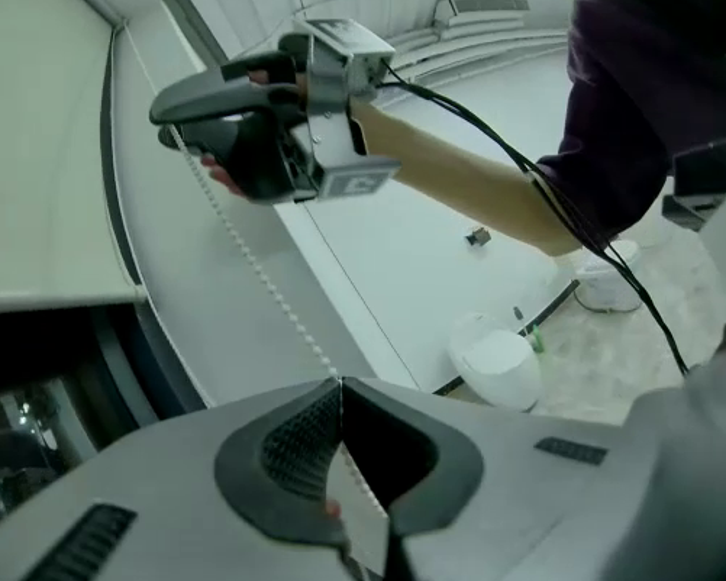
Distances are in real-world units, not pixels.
distance the spot at pixel (515, 254) to the spot at pixel (289, 244):
2.07 metres
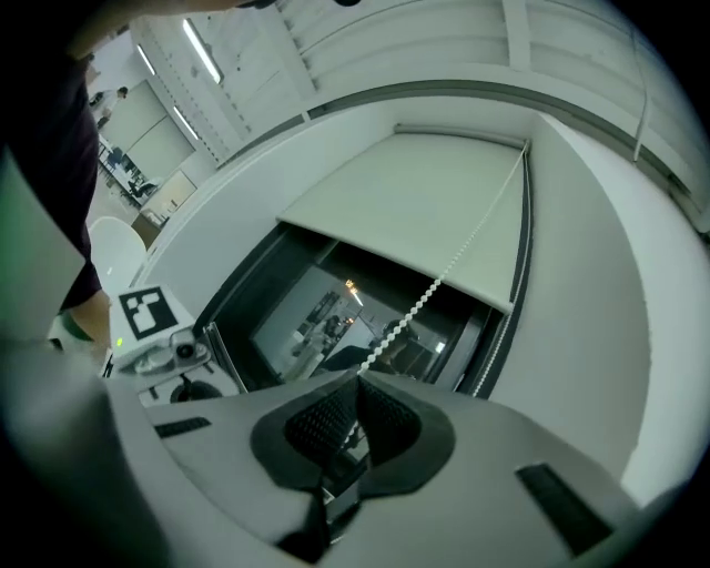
distance the spot at pixel (402, 387) to the spot at pixel (223, 408):
0.08 metres
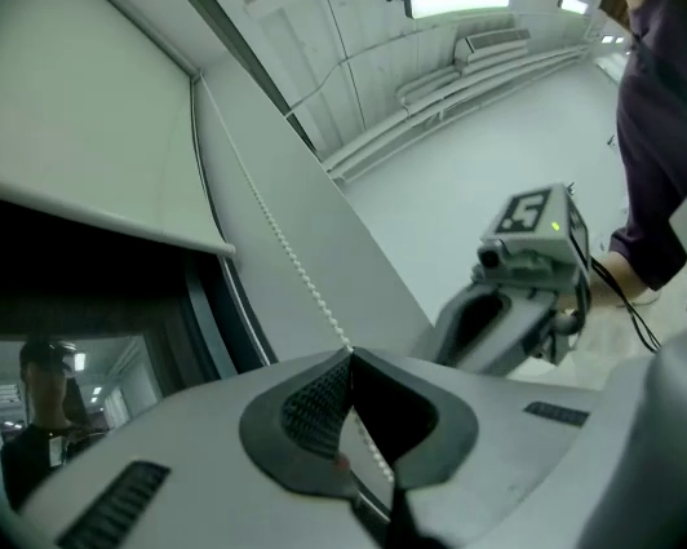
distance the spot at pixel (350, 269) to the spot at pixel (332, 134):
1.93 metres
